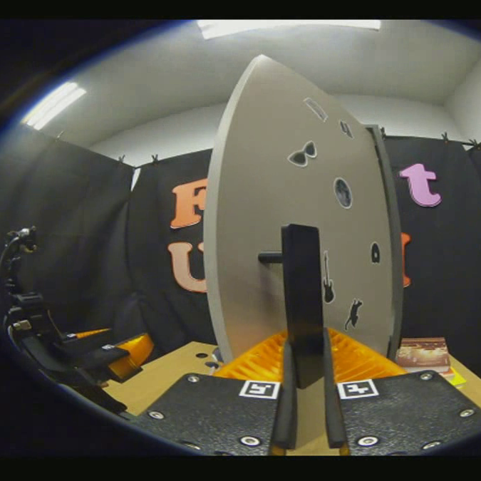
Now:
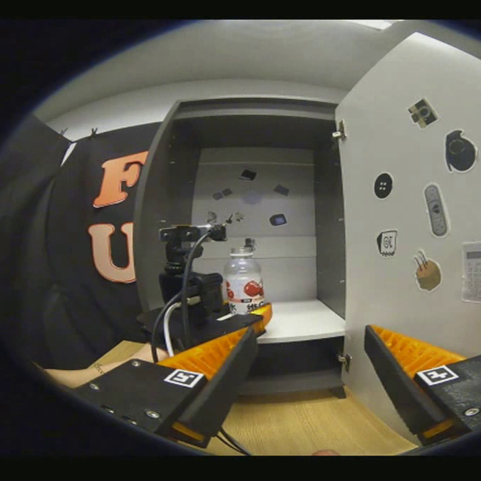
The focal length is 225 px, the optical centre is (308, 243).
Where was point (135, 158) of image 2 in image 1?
[202, 183]
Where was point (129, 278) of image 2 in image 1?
[204, 288]
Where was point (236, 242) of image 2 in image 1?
hidden
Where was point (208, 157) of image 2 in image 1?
hidden
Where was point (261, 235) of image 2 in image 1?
hidden
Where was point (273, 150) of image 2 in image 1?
hidden
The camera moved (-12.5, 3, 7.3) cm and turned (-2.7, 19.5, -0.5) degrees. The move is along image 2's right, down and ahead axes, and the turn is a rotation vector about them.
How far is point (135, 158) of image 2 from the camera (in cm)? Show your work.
Match in image 1: (202, 183)
Lens distortion: too large to triangulate
Depth ≈ 77.0 cm
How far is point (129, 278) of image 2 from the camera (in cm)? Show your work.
Match in image 1: (204, 288)
Lens distortion: too large to triangulate
Depth ≈ 75.0 cm
